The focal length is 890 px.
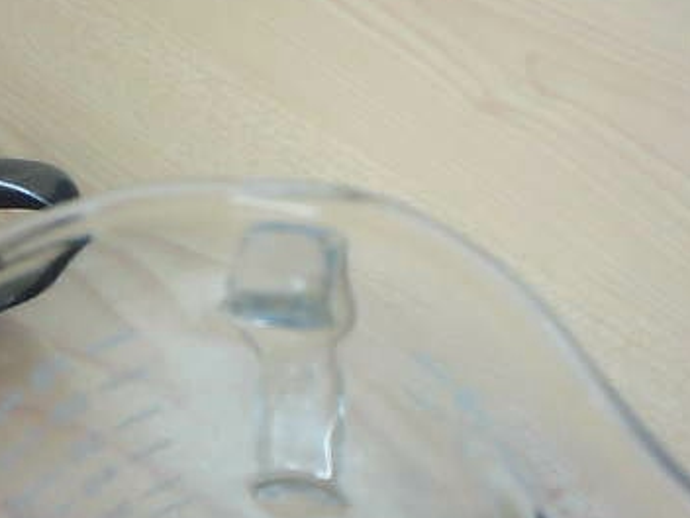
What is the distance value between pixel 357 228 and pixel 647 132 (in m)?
0.11

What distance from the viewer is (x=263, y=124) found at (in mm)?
252

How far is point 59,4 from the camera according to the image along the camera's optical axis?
278 millimetres

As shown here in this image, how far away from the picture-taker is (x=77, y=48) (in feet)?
0.87

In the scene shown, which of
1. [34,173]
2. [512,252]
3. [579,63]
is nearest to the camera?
[34,173]

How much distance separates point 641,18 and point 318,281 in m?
0.18

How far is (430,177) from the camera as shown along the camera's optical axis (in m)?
0.25

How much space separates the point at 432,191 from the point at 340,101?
4.4 cm

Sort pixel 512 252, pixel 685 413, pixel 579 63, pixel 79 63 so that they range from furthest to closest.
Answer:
pixel 579 63, pixel 79 63, pixel 512 252, pixel 685 413

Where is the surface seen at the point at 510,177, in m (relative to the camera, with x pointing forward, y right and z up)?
(0.252, 0.047, 0.023)

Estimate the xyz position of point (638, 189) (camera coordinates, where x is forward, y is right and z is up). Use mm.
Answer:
(256, 85, 20)

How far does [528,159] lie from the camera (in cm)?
25.9

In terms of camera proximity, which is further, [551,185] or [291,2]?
[291,2]

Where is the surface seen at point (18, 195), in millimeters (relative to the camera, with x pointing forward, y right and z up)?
(158, -58, 11)

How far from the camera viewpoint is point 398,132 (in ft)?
0.85

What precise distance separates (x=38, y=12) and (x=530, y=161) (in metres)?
0.16

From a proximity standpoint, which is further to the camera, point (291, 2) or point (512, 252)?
point (291, 2)

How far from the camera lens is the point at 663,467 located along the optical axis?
7.59 inches

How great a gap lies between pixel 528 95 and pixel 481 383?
116 mm

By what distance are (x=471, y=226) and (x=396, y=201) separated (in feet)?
0.07

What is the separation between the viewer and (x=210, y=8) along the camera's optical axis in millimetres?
288

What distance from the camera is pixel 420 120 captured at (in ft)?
0.87

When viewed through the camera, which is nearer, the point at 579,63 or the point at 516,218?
the point at 516,218
